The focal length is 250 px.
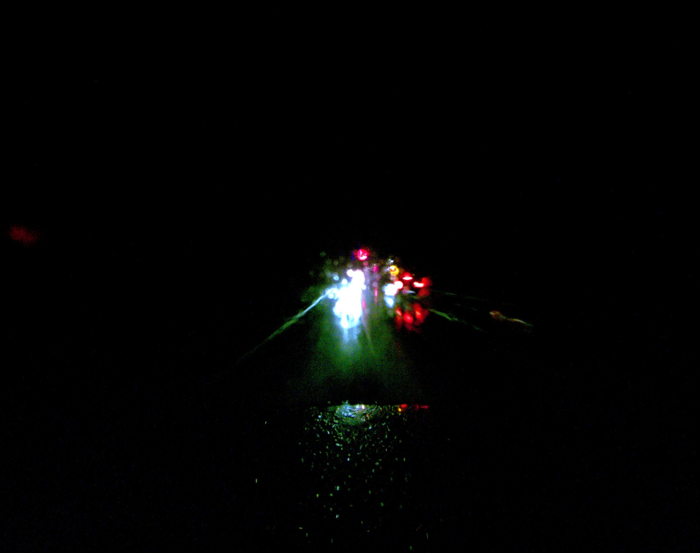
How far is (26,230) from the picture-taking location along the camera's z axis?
14.0 ft

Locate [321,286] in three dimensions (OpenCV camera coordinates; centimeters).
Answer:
(-380, 97, 3135)

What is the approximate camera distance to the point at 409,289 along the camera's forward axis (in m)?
14.4

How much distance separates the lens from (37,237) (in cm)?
456

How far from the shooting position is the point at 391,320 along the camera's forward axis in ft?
29.0

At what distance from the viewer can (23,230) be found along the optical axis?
452cm

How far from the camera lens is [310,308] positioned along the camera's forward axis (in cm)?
1224

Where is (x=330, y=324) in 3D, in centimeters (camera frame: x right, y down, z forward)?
(-69, 152, 830)

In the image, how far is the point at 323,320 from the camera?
9.33 meters

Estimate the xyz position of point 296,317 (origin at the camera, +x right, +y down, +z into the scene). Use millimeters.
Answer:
(-2086, 1481, 9394)

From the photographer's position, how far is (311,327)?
25.8ft

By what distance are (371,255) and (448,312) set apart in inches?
2356

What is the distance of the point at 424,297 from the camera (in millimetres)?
14315

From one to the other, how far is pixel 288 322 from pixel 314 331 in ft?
5.41
